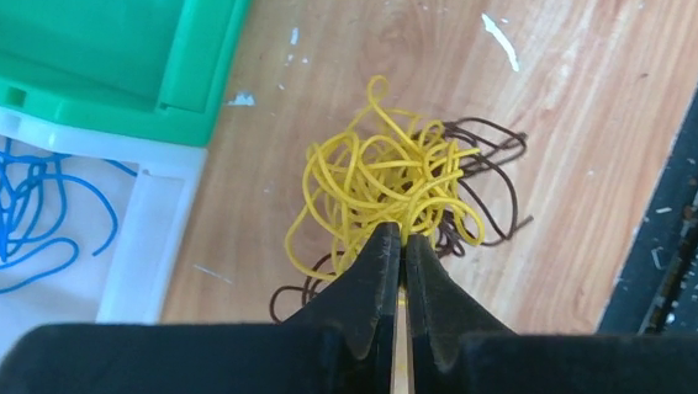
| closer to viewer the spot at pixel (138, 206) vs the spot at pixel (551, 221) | the spot at pixel (138, 206) |
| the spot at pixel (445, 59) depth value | 11 inches |
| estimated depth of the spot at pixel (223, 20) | 9 inches |
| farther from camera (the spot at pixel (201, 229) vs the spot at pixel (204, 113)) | the spot at pixel (201, 229) |
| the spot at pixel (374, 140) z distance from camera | 10 inches |
